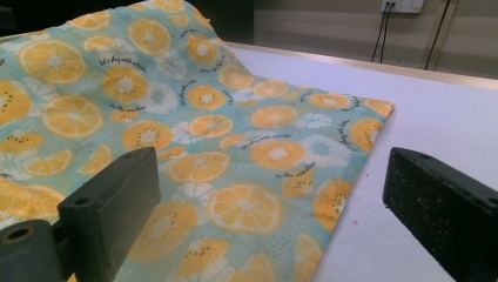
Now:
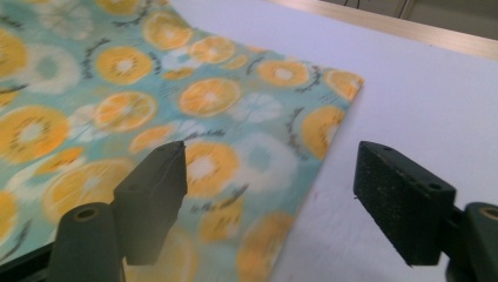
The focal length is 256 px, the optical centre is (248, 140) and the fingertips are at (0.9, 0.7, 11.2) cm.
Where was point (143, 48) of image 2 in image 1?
[219, 88]
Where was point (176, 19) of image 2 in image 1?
[242, 69]
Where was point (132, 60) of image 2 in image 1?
[211, 95]
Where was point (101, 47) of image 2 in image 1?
[191, 85]
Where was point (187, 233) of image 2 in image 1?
[274, 190]
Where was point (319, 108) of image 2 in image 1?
[362, 119]
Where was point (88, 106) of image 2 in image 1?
[184, 122]
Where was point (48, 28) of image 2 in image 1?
[160, 71]
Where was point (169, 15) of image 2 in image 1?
[237, 66]
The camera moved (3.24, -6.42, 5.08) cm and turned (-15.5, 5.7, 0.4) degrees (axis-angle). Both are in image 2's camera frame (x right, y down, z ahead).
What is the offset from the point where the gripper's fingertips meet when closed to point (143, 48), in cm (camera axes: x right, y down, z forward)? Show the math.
In image 1: (219, 88)
Lens distortion: small
With the camera's turn undone = (219, 88) rotated by (15.5, -5.7, -0.4) degrees = (188, 8)
Disparity in x = 188 - 143 = 45 px
Pixels from centre = 188 - 248 = -60 px
Depth = (focal length * move right - pixels from centre * move ahead) / disparity = (256 * 3.24 - (-60) * 5.08) / 45 = (829.44 - (-304.8)) / 45 = 1134.24 / 45 = 25.2 cm
Right of the camera = (x - centre x) * depth / focal length = (143 - 248) * 25.2 / 256 = -10.3 cm
Down from the camera = (y - centre y) * depth / focal length = (48 - 140) * 25.2 / 256 = -9.1 cm
From the fingertips = (right, down, depth) - fingertips = (-10.3, -9.1, 25.2) - (0.9, 0.7, 11.2) = (-11.2, -9.8, 14.0) cm
If I closed now, would that point be between the fingertips? no
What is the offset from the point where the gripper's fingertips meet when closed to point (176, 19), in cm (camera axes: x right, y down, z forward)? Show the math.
In image 1: (242, 69)
Lens distortion: small
With the camera's turn undone = (242, 69) rotated by (15.5, -5.7, -0.4) degrees = (213, -15)
Disparity in x = 213 - 176 = 37 px
Pixels from centre = 213 - 248 = -35 px
Depth = (focal length * move right - pixels from centre * move ahead) / disparity = (256 * 3.24 - (-35) * 5.08) / 37 = (829.44 - (-177.8)) / 37 = 1007.24 / 37 = 27.2 cm
Right of the camera = (x - centre x) * depth / focal length = (176 - 248) * 27.2 / 256 = -7.6 cm
Down from the camera = (y - centre y) * depth / focal length = (19 - 140) * 27.2 / 256 = -12.9 cm
From the fingertips = (right, down, depth) - fingertips = (-7.6, -12.9, 27.2) - (0.9, 0.7, 11.2) = (-8.5, -13.6, 16.0) cm
If I closed now, would that point be between the fingertips? no
